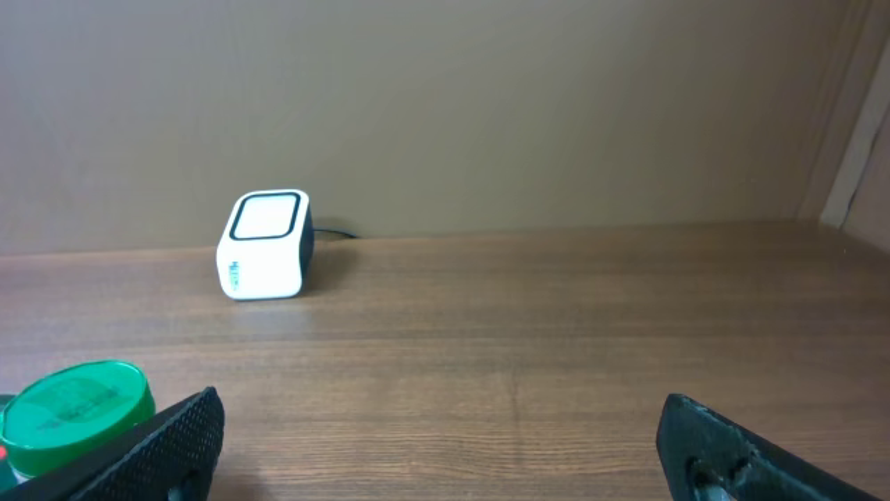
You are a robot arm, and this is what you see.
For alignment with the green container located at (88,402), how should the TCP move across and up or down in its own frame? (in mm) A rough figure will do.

left: 194 mm / down: 107 mm

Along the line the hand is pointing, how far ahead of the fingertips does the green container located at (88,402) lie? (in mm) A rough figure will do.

115 mm

